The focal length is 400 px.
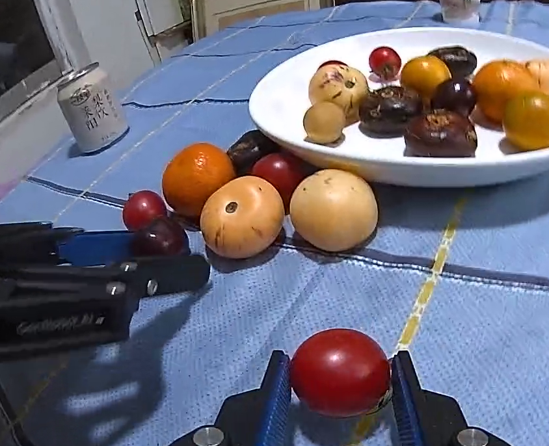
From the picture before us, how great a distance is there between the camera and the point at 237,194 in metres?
0.20

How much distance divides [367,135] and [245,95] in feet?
0.62

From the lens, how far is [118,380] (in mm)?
168

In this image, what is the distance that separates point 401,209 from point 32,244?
0.19m

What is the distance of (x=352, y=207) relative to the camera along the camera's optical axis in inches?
7.03

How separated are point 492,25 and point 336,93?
0.37 m

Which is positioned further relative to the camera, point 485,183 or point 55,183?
point 55,183

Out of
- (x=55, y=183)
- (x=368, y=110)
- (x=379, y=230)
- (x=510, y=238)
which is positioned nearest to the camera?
(x=510, y=238)

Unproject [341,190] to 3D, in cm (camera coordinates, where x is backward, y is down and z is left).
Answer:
(-18.1, -1.5, -3.0)

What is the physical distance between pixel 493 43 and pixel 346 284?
0.28 m

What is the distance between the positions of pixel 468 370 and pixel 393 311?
4.1cm

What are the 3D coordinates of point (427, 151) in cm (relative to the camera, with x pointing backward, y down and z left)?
(-20.5, -4.1, -8.2)

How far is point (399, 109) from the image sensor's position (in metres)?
0.24

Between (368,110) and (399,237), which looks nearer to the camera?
(399,237)

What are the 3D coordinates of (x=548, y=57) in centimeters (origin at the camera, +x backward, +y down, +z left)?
(-25.7, -14.7, -21.9)

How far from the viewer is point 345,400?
0.10 m

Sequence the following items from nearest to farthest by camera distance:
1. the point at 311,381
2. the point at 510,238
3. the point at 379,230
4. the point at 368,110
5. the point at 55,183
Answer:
the point at 311,381 → the point at 510,238 → the point at 379,230 → the point at 368,110 → the point at 55,183

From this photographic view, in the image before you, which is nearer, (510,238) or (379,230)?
(510,238)

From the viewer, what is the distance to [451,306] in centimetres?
15.0

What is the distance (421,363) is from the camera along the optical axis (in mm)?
135

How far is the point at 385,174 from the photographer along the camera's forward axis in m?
0.18

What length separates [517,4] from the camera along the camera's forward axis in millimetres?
517

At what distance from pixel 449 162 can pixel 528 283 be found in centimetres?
6.4
